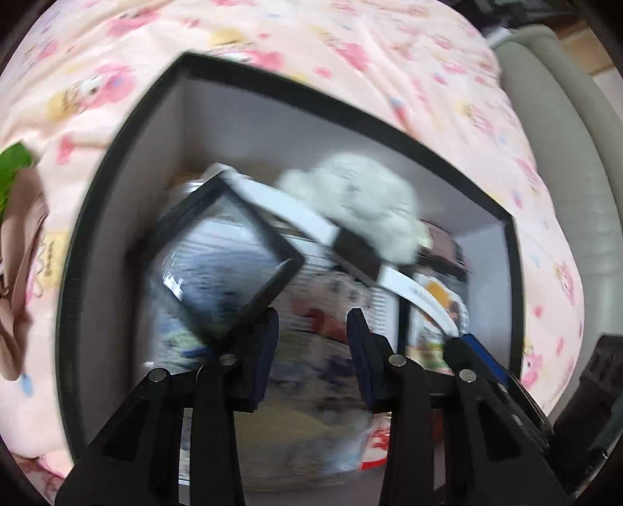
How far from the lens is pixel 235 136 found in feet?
0.39

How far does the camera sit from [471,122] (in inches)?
11.41

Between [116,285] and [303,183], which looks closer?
[116,285]

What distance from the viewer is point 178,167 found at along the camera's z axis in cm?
13.2

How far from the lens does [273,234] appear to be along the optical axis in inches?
5.23

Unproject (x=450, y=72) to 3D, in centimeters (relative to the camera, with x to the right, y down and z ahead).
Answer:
(28.6, -37.4, 31.6)

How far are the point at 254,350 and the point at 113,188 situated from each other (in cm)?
8.7

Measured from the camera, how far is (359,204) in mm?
136

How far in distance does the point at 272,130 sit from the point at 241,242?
63 mm

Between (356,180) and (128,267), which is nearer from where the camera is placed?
(128,267)

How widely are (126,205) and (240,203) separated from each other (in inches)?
2.52

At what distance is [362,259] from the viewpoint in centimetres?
14.4

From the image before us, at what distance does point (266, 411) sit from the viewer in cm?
11.2

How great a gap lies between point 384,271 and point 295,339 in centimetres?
6.9

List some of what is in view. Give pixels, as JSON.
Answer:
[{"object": "green packet", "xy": [12, 167]}]

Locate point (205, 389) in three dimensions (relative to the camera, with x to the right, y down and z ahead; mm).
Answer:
(-32, 41, 61)

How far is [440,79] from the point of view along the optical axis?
29.9cm

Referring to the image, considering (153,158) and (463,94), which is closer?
(153,158)
